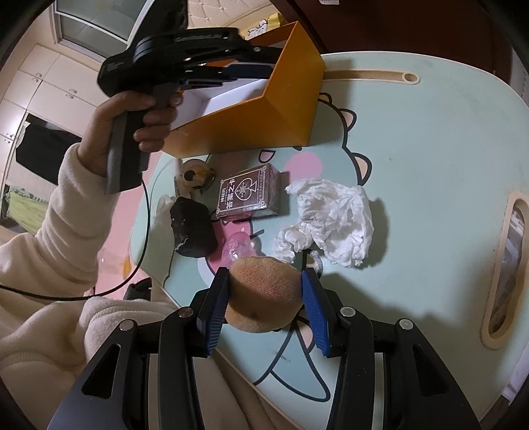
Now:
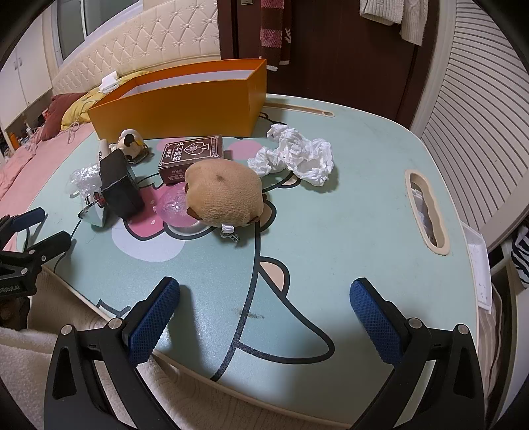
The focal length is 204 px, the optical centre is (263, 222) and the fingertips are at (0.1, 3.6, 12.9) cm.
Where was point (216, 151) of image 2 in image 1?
[263, 195]
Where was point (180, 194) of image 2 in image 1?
[239, 242]
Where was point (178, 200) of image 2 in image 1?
[237, 248]
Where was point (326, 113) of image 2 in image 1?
[407, 78]
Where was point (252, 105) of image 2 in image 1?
[295, 108]
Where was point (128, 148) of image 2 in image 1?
[191, 182]
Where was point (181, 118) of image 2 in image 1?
[229, 137]
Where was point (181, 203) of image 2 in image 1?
[239, 251]
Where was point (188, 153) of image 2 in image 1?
[238, 198]
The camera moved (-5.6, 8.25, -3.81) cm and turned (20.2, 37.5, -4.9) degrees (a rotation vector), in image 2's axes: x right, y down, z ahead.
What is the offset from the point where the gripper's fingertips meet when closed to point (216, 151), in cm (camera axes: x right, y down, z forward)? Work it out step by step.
In image 1: (263, 195)
Lens distortion: small
Corrected for the turn = (263, 195) rotated by (-20.2, -37.5, 4.9) degrees = (103, 266)
Disparity in y = 266 - 151 = 115 px
Pixels from centre = 266 - 222 = 44 px
Depth = (focal length * move down - pixels from centre * move ahead) / disparity = (204 * 8.25 - 44 * (-3.81)) / 115 = (1683 - (-167.64)) / 115 = 1850.64 / 115 = 16.1 cm
Right of the camera ≈ -4.0 cm
Down from the camera ≈ -6.0 cm
Offset = (right, down, depth) - fingertips = (-4.0, -6.0, 16.1) - (0.1, 3.6, 12.9) = (-4.1, -9.6, 3.2) cm
Between the fingers? no
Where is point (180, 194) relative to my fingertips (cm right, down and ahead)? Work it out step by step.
In image 1: (239, 242)
Lens distortion: small
Corrected for the turn = (239, 242) rotated by (-20.2, -37.5, 4.9) degrees = (38, 339)
Disparity in y = 339 - 194 = 145 px
Pixels from centre = 339 - 222 = 117 px
Depth = (focal length * move down - pixels from centre * move ahead) / disparity = (204 * 8.25 - 117 * (-3.81)) / 145 = (1683 - (-445.77)) / 145 = 2128.77 / 145 = 14.7 cm
Right of the camera ≈ -6.4 cm
Down from the camera ≈ -2.2 cm
Offset = (right, down, depth) - fingertips = (-6.4, -2.2, 14.7) - (0.1, 3.6, 12.9) = (-6.5, -5.8, 1.8) cm
Between the fingers? no
